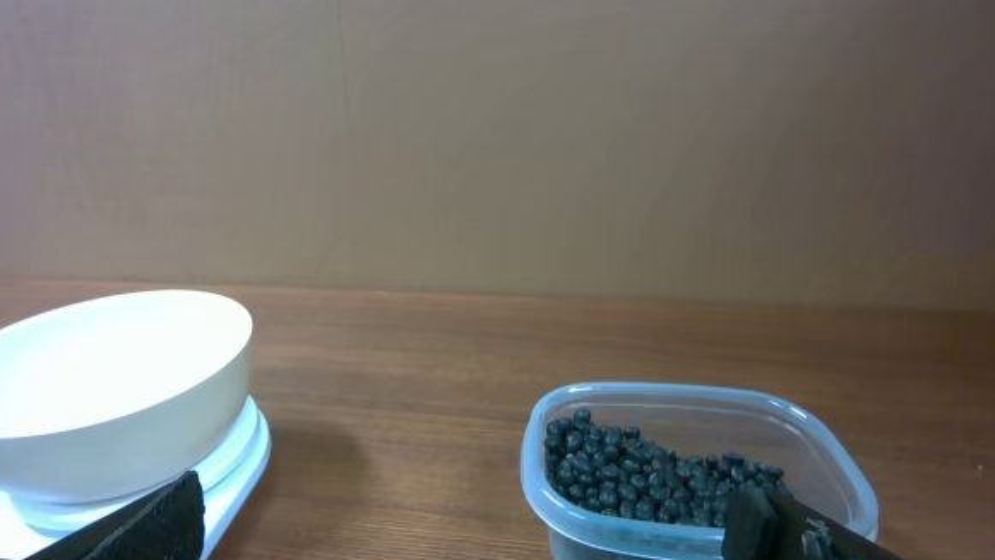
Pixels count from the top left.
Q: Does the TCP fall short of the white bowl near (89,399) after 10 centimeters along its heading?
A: Yes.
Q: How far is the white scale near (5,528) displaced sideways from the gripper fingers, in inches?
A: Left by 10 inches.
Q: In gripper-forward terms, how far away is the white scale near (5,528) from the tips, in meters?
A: ~0.15 meters.
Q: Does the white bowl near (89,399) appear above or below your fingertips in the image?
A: Above.
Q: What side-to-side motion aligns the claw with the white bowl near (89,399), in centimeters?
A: Left by 26 centimeters.
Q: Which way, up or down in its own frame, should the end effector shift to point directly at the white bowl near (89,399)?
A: Down.
